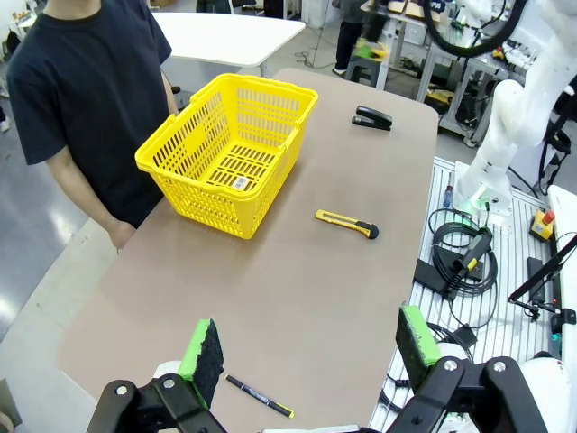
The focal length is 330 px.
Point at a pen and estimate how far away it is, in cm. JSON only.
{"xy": [273, 405], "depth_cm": 47.9}
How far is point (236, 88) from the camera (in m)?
0.752
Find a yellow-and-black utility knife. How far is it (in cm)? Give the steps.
Location: (367, 229)
Edge pixels: (317, 211), (378, 234)
Size in pixels = sqrt((378 - 317)^2 + (234 - 211)^2) = 65 px
Real size: about 14.3 cm
Depth = focal length * real size / size in pixels = 330 * 14.3 / 65 = 72.6 cm
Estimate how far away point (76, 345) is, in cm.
52.1
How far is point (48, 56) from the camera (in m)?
0.477
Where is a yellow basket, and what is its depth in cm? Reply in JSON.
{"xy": [221, 158], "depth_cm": 81.5}
